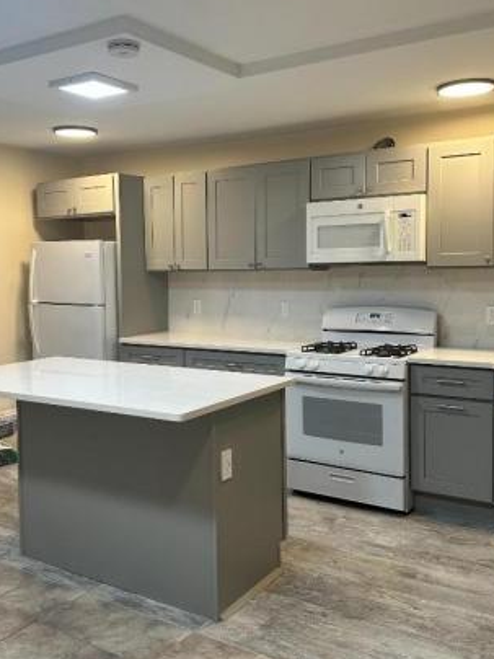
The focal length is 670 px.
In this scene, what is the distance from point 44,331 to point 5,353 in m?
0.39

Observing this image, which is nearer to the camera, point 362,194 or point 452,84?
point 452,84

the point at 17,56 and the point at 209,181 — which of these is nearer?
the point at 17,56

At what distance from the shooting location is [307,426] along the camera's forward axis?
420 cm

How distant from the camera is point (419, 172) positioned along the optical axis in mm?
4073

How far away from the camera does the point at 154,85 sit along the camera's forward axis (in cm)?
342

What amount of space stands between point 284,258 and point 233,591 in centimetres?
239

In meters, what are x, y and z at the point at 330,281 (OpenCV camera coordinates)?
(0.58, -0.34, 4.78)

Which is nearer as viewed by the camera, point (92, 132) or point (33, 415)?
point (33, 415)

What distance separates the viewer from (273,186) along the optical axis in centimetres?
460

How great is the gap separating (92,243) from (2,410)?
154 cm

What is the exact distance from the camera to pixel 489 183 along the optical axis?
12.7 feet

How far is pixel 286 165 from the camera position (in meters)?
4.52

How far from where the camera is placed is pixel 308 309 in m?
4.88

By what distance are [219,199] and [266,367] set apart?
4.22 ft

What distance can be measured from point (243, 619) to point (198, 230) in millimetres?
2914

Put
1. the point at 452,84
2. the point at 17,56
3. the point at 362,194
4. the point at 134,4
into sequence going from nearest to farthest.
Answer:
the point at 134,4, the point at 17,56, the point at 452,84, the point at 362,194

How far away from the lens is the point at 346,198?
430 cm

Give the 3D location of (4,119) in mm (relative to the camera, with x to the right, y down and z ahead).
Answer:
(-1578, -1362, 4233)

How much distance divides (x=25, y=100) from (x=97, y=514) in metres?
2.30

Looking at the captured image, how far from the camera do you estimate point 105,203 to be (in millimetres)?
5020

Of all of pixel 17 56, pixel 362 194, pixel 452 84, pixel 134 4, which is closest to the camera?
pixel 134 4

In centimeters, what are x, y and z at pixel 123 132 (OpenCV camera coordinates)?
(-90, -143, 481)
